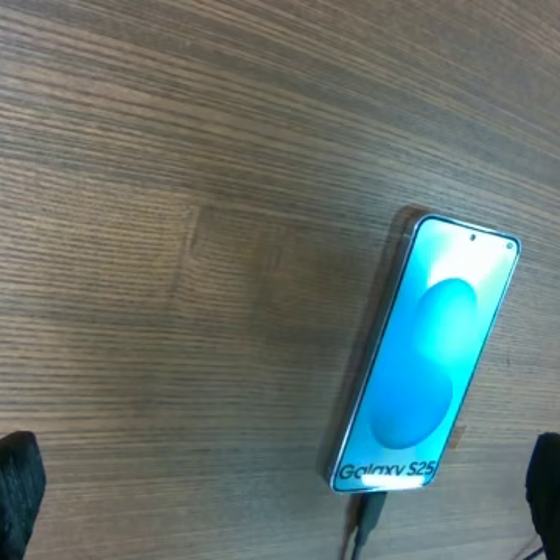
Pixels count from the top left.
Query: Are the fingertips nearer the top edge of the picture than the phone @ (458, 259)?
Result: No.
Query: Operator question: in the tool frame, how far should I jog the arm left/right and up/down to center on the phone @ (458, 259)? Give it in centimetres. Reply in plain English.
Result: Aligning the claw with the phone @ (458, 259) in the gripper's own frame takes 7.8 centimetres right and 2.1 centimetres down.
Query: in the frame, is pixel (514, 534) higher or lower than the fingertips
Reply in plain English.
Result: In the frame, pixel (514, 534) appears lower than the fingertips.
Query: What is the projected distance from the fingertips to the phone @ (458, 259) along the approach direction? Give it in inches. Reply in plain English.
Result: The forward offset of the phone @ (458, 259) from the gripper's fingertips along the tool axis is 5.7 inches.
